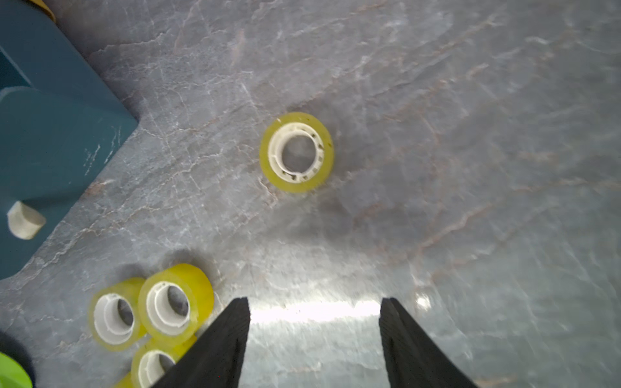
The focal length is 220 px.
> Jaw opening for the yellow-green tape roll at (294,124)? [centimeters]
4.8 cm
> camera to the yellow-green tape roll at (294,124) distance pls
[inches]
5.5 in
